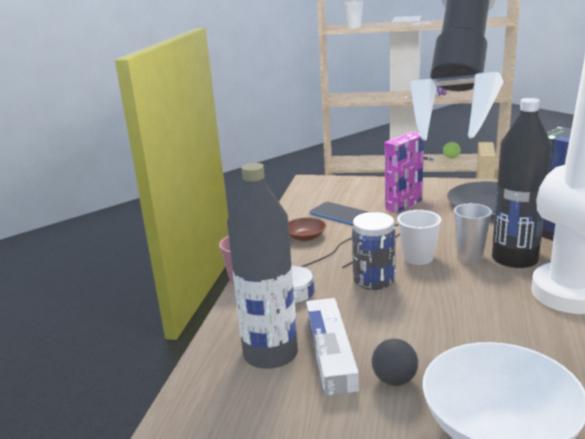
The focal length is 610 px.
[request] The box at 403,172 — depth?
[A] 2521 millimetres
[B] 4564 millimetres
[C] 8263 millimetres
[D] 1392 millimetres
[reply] [D]
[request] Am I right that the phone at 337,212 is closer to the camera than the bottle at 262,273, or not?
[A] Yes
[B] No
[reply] [B]
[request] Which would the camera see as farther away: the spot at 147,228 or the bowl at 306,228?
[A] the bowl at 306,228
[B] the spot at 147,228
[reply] [B]
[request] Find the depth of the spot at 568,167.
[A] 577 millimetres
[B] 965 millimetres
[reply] [B]
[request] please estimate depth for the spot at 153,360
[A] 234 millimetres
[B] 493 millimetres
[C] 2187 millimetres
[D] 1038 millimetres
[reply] [C]
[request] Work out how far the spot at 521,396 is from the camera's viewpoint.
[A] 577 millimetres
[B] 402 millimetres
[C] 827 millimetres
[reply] [C]
